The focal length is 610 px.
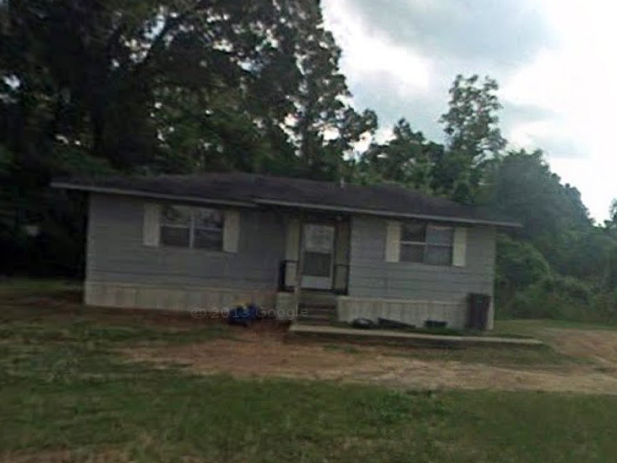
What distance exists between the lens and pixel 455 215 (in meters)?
14.1

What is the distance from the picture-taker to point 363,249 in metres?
13.9

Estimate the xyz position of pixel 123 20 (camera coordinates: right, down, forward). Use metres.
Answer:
(-5.71, -6.49, 18.81)

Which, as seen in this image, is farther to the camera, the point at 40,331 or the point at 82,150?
the point at 82,150

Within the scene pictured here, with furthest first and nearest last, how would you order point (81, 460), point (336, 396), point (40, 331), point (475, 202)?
point (475, 202)
point (40, 331)
point (336, 396)
point (81, 460)

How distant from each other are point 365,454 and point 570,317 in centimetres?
1535

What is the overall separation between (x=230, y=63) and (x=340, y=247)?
12.3 m

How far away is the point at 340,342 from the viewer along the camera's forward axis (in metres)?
11.5

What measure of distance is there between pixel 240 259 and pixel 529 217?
56.3 ft

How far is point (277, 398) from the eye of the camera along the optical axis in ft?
21.5

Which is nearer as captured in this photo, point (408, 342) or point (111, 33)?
point (408, 342)

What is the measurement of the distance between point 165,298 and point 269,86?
13.3 metres

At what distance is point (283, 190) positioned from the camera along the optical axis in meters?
15.3

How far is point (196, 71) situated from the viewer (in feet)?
80.4

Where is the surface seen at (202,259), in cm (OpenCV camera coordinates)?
(-247, 66, 1425)

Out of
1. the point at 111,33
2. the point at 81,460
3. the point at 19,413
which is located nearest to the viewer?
the point at 81,460

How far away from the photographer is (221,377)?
748cm

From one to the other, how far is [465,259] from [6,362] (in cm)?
1007

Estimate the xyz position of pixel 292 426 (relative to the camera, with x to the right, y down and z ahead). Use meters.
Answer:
(-0.14, 1.77, 5.55)

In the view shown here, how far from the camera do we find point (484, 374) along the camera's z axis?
9078mm

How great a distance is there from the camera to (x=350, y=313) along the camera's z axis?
45.1 feet

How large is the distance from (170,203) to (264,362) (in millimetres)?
6326

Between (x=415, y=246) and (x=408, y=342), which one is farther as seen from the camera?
(x=415, y=246)
